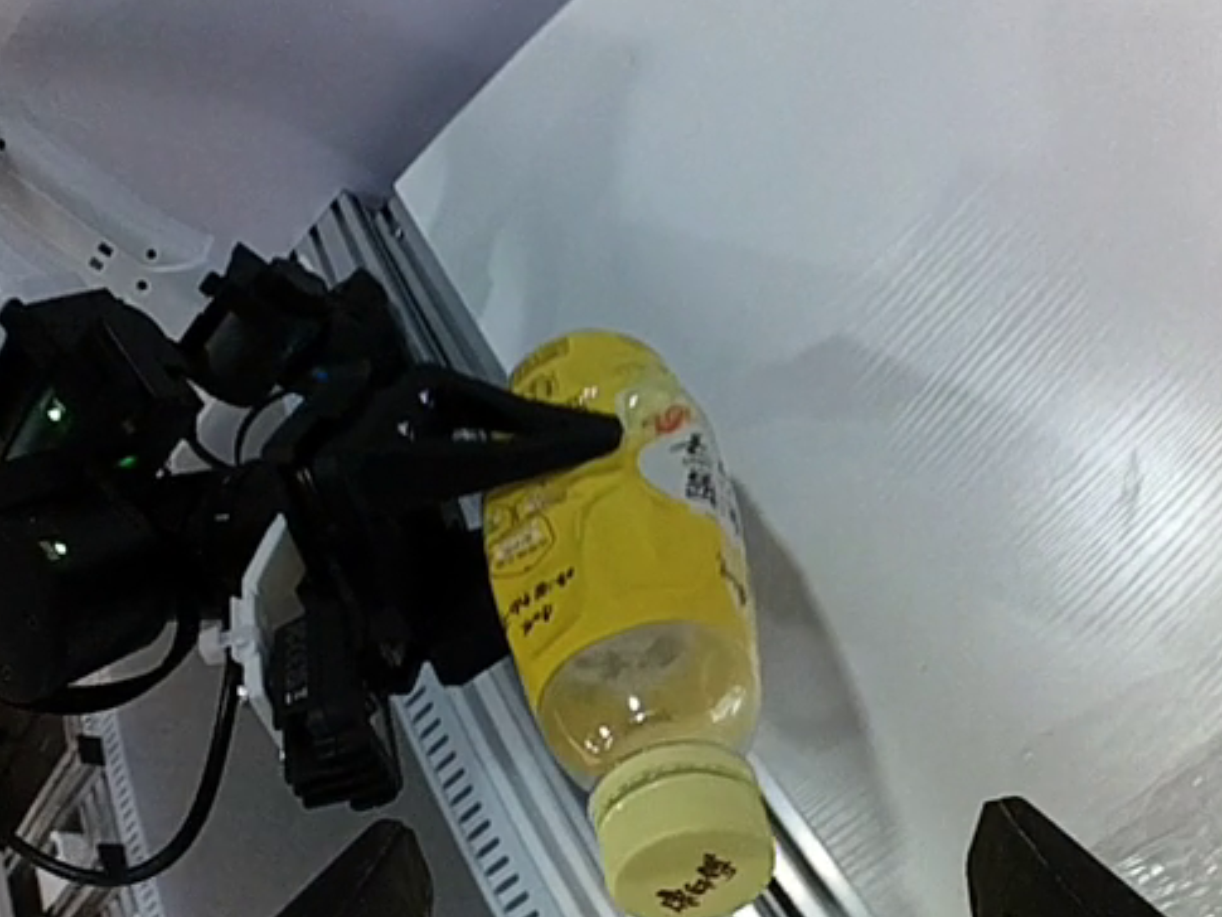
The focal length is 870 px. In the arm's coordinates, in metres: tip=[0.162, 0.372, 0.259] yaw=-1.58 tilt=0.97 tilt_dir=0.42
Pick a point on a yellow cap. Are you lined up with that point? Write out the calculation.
Yellow cap: at (679, 814)
Going straight down, the gripper lands at: (1019, 758)
Gap right in the picture: about -0.023 m
Gap up in the picture: about 0.001 m
Picture right, in the arm's axes = (cos(yaw), sin(yaw)) = (cos(-1.58), sin(-1.58)) = (-0.009, -1.000)
Picture up, in the arm's axes = (-sin(yaw), cos(yaw)) = (1.000, -0.009)
Move = gap right * picture right + gap up * picture up = -0.023 * (-0.009, -1.000) + 0.001 * (1.000, -0.009) = (0.001, 0.023) m
Goal = tip + move = (0.162, 0.372) + (0.001, 0.023) = (0.163, 0.395) m
Distance to move = sqrt(0.001^2 + 0.023^2) = 0.023 m
Lined up (within 0.02 m)? 0.023 >= 0.02, so no
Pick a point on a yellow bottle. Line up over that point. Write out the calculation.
Yellow bottle: at (616, 552)
Going straight down, the gripper lands at: (1019, 758)
Gap right in the picture: about -0.061 m
Gap up in the picture: about 0.058 m
Picture right, in the arm's axes = (cos(yaw), sin(yaw)) = (cos(-1.58), sin(-1.58)) = (-0.009, -1.000)
Picture up, in the arm's axes = (-sin(yaw), cos(yaw)) = (1.000, -0.009)
Move = gap right * picture right + gap up * picture up = -0.061 * (-0.009, -1.000) + 0.058 * (1.000, -0.009) = (0.059, 0.060) m
Goal = tip + move = (0.162, 0.372) + (0.059, 0.060) = (0.221, 0.432) m
Distance to move = sqrt(0.059^2 + 0.060^2) = 0.084 m
Lined up before moving (within 0.02 m)? 0.084 >= 0.02, so no
